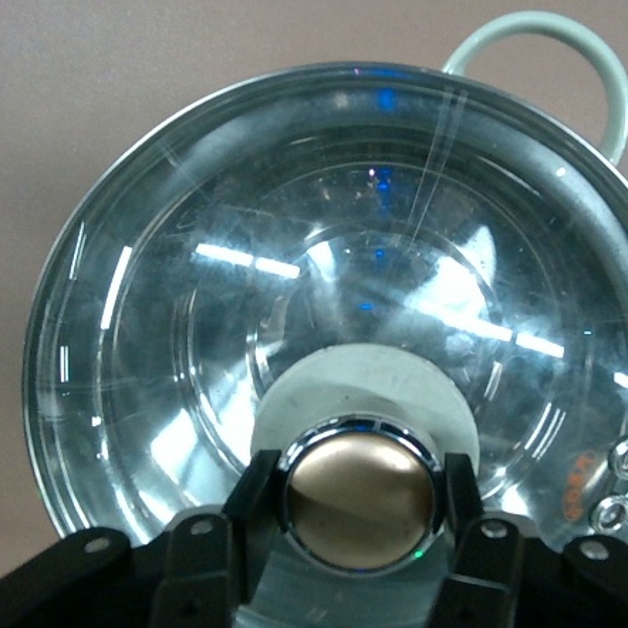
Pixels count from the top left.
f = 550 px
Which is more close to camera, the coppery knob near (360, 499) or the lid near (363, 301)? the coppery knob
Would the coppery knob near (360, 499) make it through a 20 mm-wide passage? no
